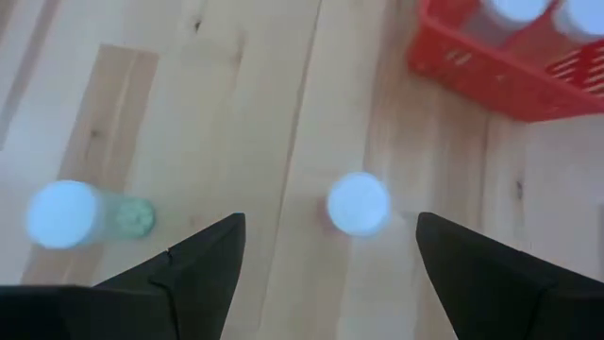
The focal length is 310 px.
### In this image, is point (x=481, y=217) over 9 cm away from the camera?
Yep

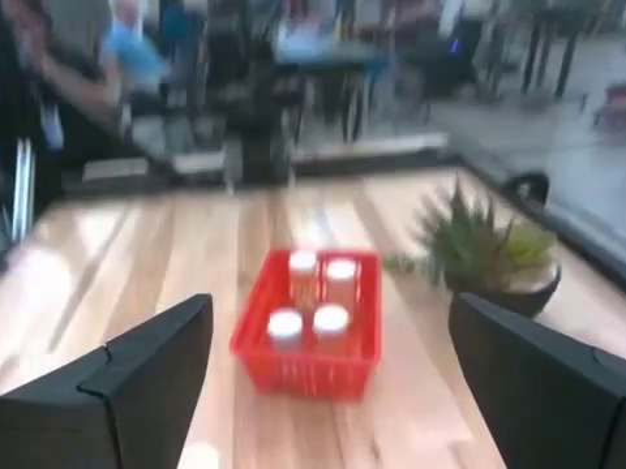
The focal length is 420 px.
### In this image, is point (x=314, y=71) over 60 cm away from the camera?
Yep

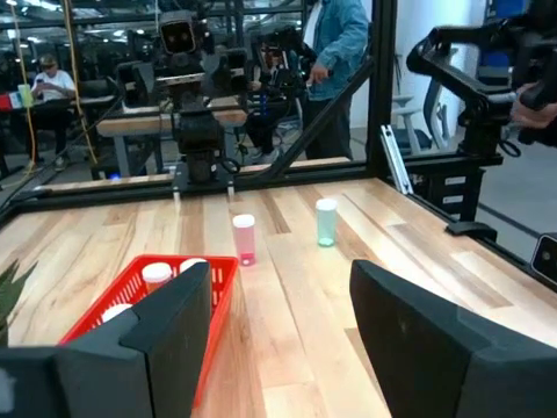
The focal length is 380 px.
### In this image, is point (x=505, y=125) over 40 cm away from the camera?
Yep

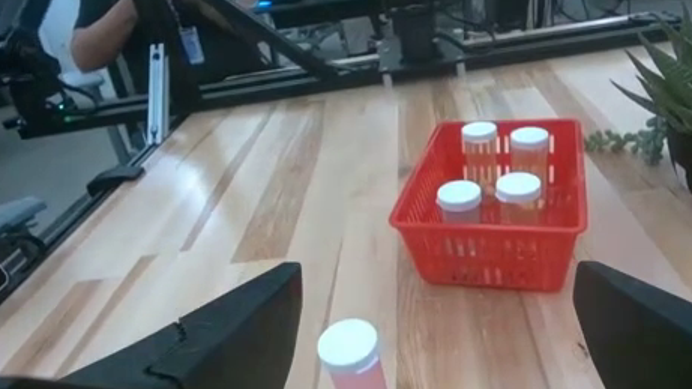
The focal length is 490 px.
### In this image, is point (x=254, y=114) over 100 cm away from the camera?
Nope

